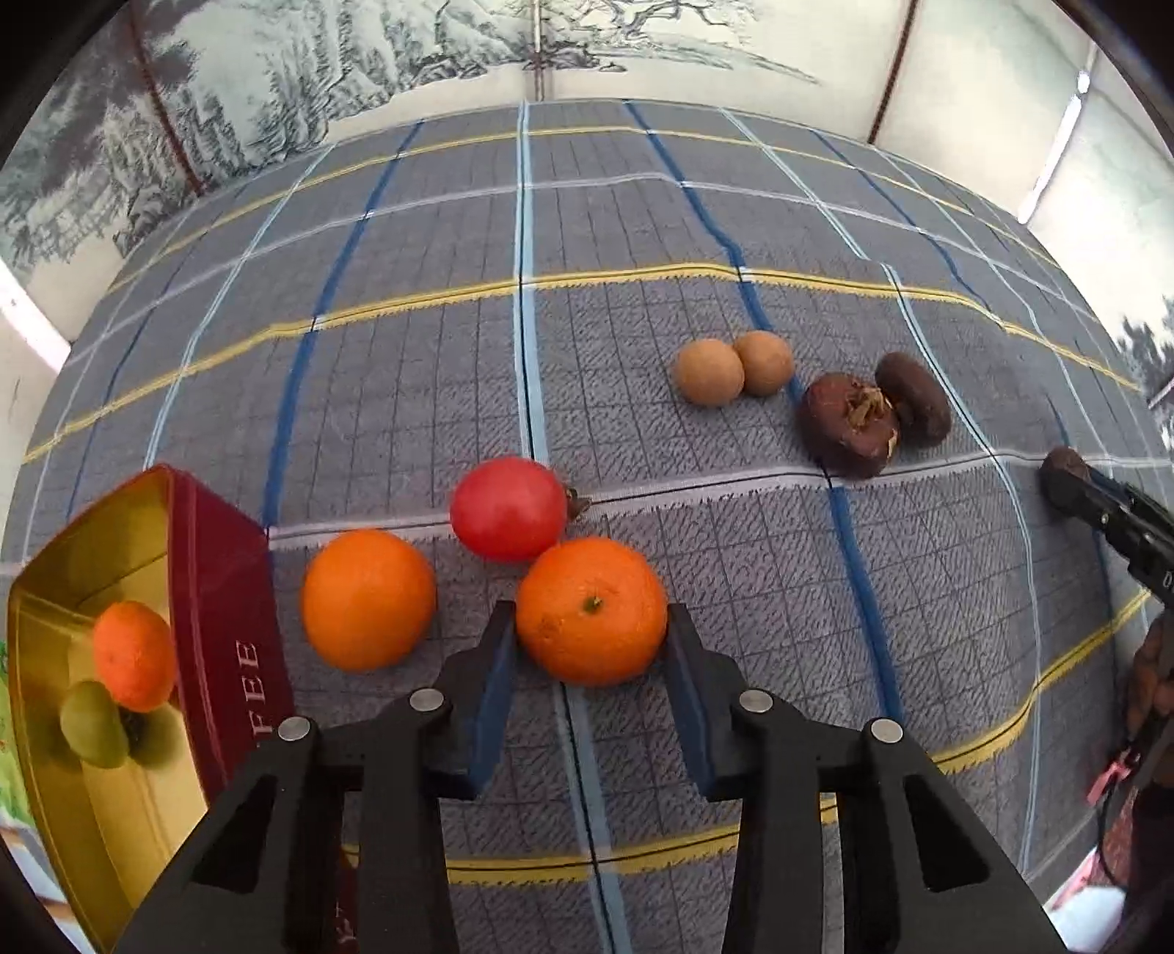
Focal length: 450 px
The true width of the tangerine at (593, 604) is 4 cm.
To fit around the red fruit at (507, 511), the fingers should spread 3 cm.
